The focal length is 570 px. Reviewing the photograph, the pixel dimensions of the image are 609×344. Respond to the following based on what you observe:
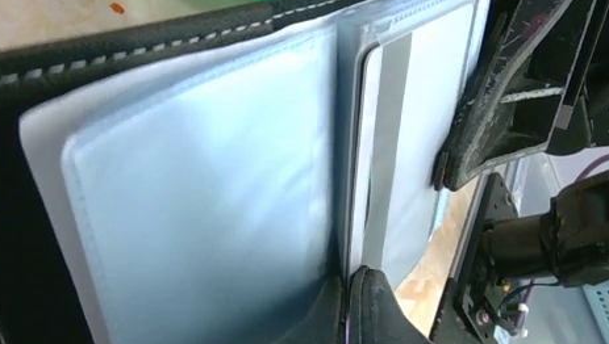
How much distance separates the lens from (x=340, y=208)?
133 mm

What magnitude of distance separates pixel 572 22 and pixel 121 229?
18.1 cm

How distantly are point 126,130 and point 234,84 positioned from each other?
0.022 metres

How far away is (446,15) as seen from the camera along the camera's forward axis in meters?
0.141

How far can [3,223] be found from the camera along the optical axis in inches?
3.04

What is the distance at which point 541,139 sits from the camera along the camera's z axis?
0.715 feet

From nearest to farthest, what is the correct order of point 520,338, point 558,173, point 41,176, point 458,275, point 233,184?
point 41,176, point 233,184, point 458,275, point 520,338, point 558,173

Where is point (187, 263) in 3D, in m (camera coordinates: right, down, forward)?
(-0.020, 0.016, 0.101)

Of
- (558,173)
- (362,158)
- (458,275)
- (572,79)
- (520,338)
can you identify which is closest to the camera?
(362,158)

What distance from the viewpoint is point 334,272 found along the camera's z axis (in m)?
0.140

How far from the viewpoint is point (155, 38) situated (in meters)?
0.091

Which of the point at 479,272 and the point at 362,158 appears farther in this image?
the point at 479,272

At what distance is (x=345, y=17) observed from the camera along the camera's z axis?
0.383 feet

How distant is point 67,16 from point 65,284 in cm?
20.5

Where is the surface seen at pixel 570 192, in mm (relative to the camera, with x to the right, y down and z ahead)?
(245, 18, 502)

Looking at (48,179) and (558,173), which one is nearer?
(48,179)

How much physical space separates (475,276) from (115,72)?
48.6 centimetres

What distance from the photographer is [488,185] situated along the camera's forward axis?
0.600 metres

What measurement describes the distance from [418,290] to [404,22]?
356 mm

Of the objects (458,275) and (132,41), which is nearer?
(132,41)

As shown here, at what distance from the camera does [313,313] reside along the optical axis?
0.364ft

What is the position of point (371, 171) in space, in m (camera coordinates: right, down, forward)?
(0.016, 0.000, 0.137)
